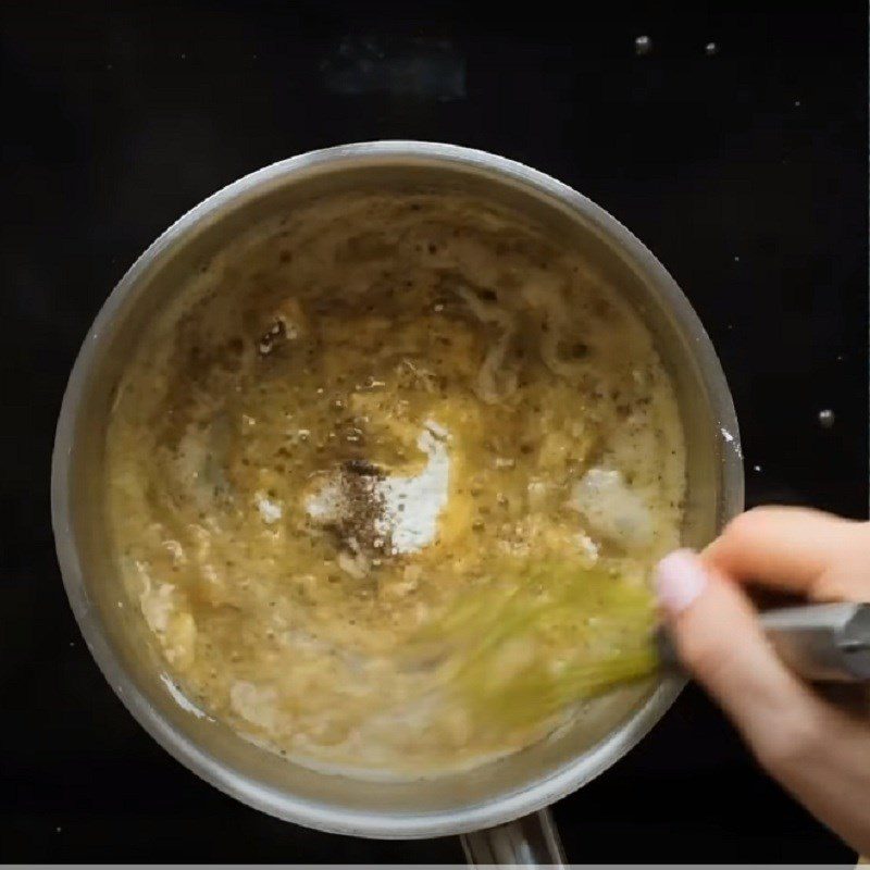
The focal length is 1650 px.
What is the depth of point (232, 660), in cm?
45.5
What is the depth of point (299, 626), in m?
0.464
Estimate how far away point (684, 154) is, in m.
0.465
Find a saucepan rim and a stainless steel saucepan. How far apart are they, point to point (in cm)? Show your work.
Saucepan rim: at (187, 744), depth ≈ 43.0 cm
Stainless steel saucepan: at (122, 631), depth ≈ 43.7 cm
Gap in the image plane ≈ 3.4 cm
Depth gap = 43.7 − 43.0 = 0.7 cm
Total distance = √(gap in the image plane² + depth gap²) = √(3.4² + 0.7²) = 3.5 cm
